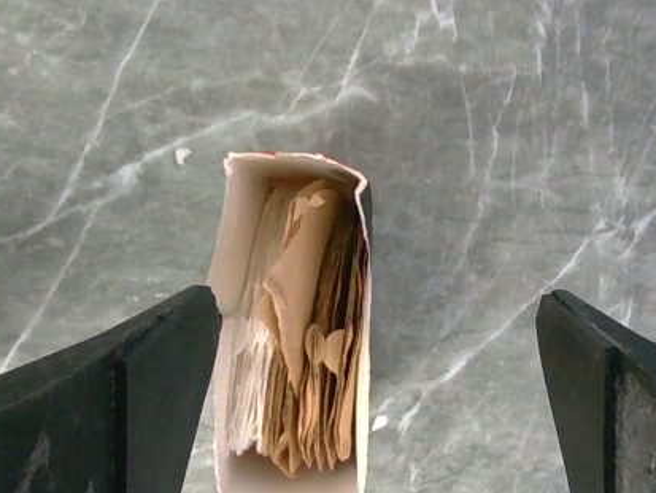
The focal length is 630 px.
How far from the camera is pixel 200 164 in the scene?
1.217 ft

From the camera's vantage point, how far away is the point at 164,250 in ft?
1.23

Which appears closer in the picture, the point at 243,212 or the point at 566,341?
the point at 566,341

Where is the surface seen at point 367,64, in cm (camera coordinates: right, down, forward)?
(2.4, -10.7, 36.5)

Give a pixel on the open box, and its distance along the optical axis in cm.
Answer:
[291,339], 25.5 cm

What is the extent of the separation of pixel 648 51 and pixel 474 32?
0.11m

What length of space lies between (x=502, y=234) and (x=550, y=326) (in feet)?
0.79

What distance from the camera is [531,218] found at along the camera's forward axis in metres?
0.37

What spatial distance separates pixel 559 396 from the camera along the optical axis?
126 millimetres

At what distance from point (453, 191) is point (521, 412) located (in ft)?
0.46

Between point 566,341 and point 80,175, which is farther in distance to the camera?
point 80,175

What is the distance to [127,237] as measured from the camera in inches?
14.74

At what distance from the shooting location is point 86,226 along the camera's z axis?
37.5 cm

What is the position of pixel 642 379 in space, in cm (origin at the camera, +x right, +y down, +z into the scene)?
(4.4, 1.9, 8.4)

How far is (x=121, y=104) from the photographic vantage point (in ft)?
1.22

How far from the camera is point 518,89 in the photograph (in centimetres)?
36.2

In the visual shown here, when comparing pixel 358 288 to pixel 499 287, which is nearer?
pixel 358 288

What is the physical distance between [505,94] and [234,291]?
207mm
